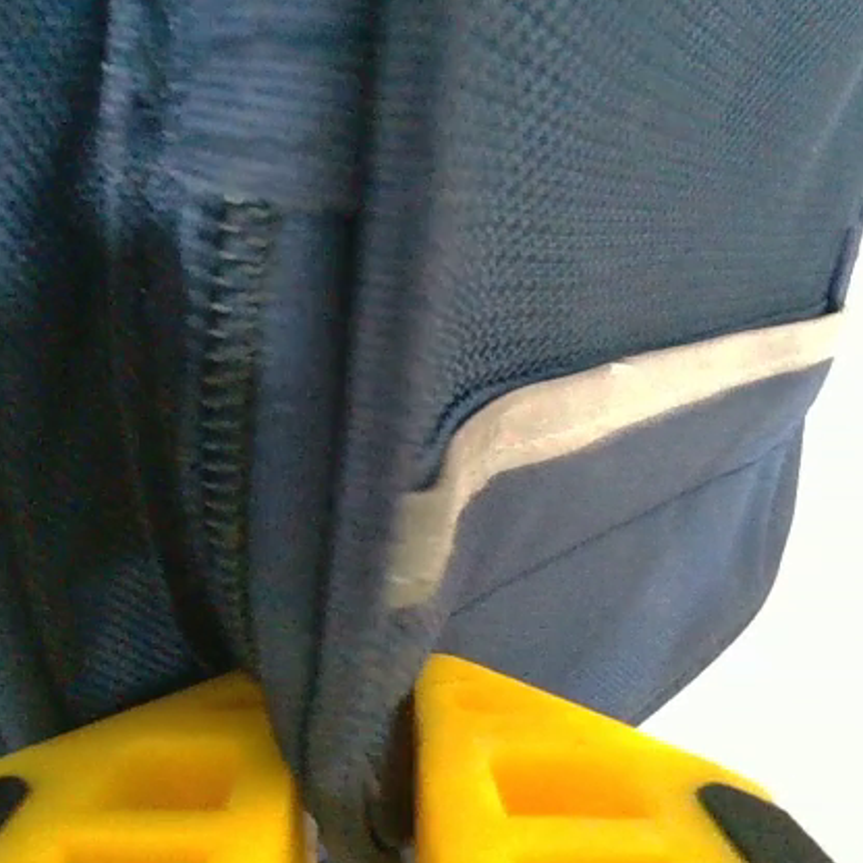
fingertips to the bag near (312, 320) = 5.0 cm.
